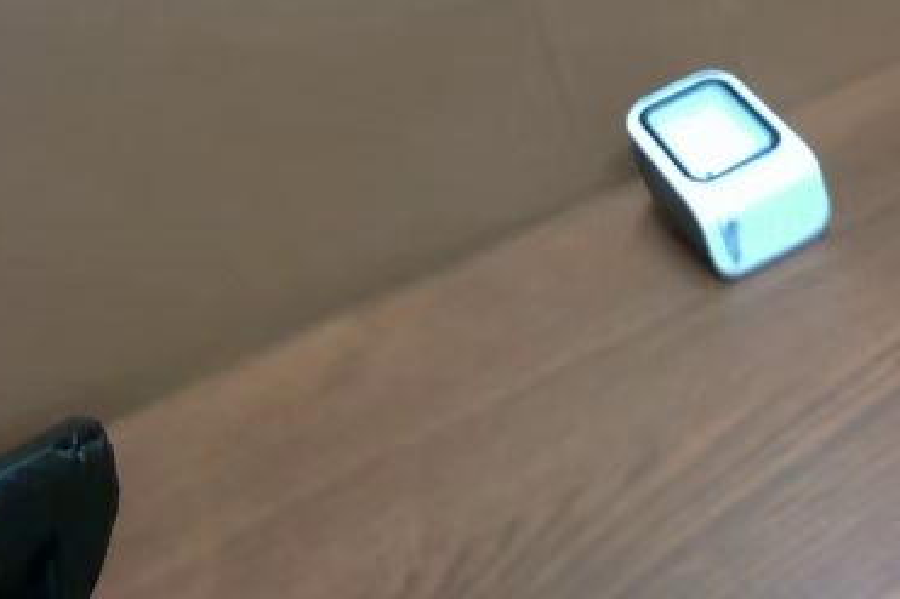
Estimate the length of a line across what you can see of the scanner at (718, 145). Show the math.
Actual size ~ 14.3 cm
Endpoints: (685, 79), (775, 259)
Apparent size = sqrt((775 - 685)**2 + (259 - 79)**2) = 201 px
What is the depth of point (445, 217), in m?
0.649
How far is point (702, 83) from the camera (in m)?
0.569
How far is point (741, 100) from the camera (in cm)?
55.0
